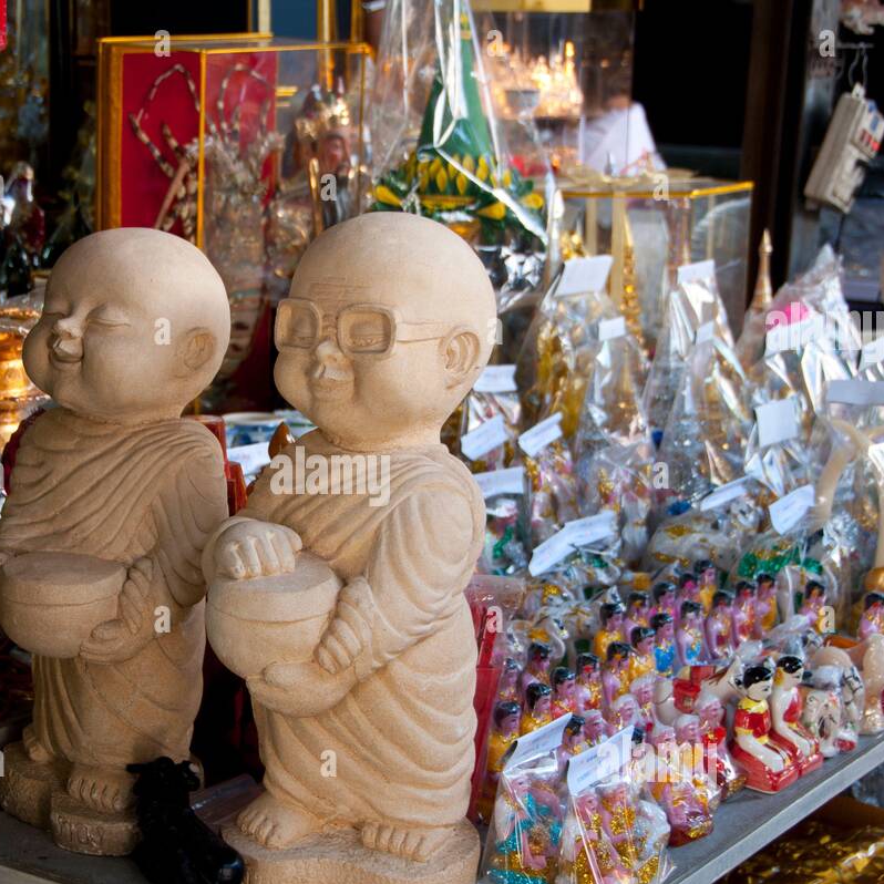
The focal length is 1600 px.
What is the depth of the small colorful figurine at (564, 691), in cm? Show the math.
Edges: (561, 666), (564, 714)
True size ≈ 5.6 cm
Size in the image = √((564 - 561)² + (714 - 666)²) = 48 px
Depth = focal length × true size / size in the image = 1600 × 5.6 / 48 = 186.7 cm
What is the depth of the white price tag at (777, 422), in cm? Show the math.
Edges: (777, 399), (777, 444)
True size ≈ 7.4 cm
Size in the image = 444 - 399 = 45 px
Depth = focal length × true size / size in the image = 1600 × 7.4 / 45 = 263.1 cm
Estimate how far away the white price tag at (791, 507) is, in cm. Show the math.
Edges: (771, 524), (814, 493)
True size ≈ 8.1 cm
Size in the image = √((814 - 771)² + (524 - 493)²) = 53 px
Depth = focal length × true size / size in the image = 1600 × 8.1 / 53 = 244.5 cm
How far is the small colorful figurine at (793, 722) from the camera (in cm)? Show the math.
Edges: (778, 658), (803, 774)
True size ≈ 14.8 cm
Size in the image = √((803 - 778)² + (774 - 658)²) = 119 px
Depth = focal length × true size / size in the image = 1600 × 14.8 / 119 = 199.0 cm
